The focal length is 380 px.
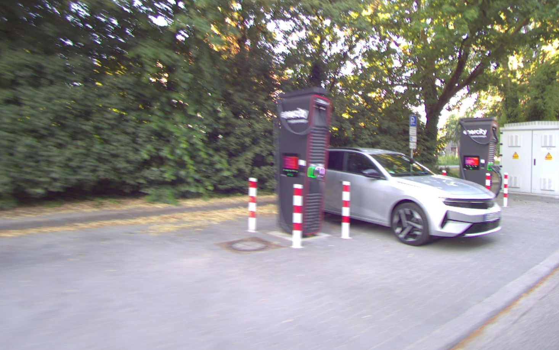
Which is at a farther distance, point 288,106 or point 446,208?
point 288,106

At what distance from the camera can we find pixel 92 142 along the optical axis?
7541 mm

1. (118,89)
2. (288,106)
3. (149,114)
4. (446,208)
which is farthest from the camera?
(149,114)

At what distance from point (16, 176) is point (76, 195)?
129cm

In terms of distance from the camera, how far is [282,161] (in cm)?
649

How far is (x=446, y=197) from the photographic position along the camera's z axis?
559 cm

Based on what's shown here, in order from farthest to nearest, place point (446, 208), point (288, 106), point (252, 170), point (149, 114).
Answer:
point (252, 170) → point (149, 114) → point (288, 106) → point (446, 208)

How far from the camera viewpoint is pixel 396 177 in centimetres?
626

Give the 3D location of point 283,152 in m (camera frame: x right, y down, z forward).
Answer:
(0.06, -0.37, 6.37)

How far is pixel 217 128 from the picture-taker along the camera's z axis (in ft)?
31.2

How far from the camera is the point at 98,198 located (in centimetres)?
808

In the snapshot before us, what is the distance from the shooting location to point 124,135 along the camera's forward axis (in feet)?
26.5

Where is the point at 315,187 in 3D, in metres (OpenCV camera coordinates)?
(0.58, 0.19, 6.11)

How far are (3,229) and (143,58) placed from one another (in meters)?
3.85

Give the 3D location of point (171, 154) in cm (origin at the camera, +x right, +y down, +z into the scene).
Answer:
(-250, -46, 880)

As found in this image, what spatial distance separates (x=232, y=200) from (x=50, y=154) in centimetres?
381

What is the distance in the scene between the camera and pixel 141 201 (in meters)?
8.47

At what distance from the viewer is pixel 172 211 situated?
7.79 meters

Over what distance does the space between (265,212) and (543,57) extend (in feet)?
79.4

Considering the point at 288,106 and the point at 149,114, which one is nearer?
the point at 288,106

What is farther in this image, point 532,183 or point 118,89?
point 532,183

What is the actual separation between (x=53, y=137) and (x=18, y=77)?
115 cm

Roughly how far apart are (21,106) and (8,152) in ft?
2.73
